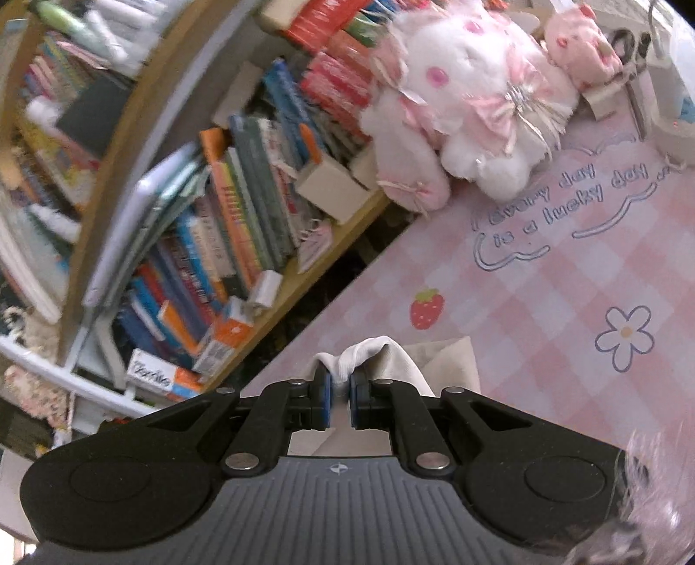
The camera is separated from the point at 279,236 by 44.4 centimeters.
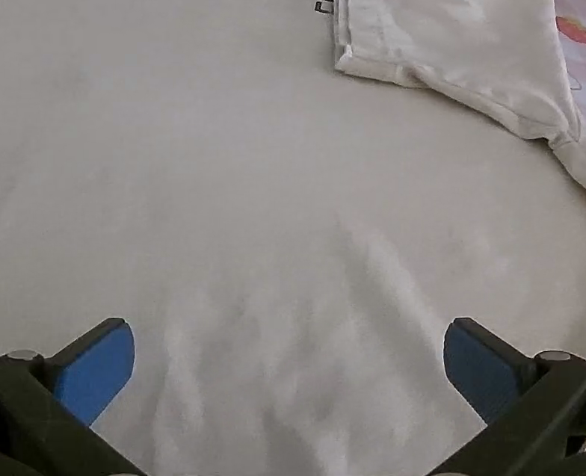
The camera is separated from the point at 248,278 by 20.6 centimeters.
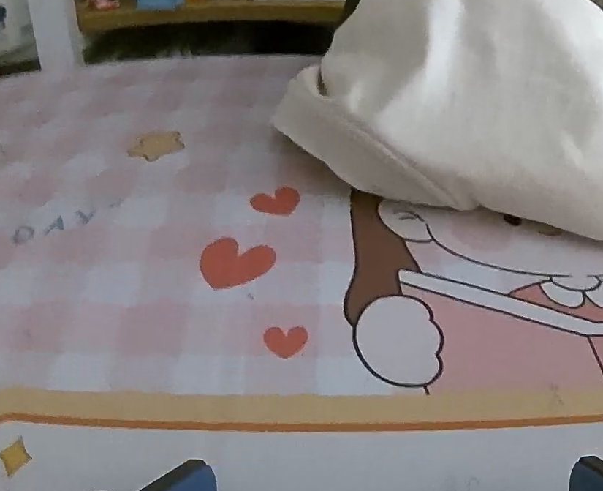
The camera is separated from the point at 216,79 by 39.7 centimeters.
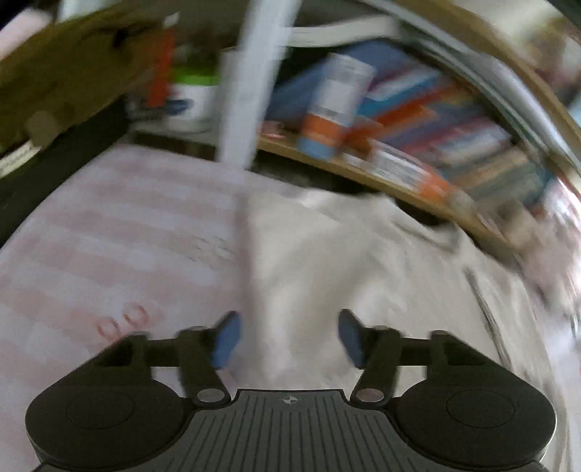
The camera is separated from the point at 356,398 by 5.9 centimeters.
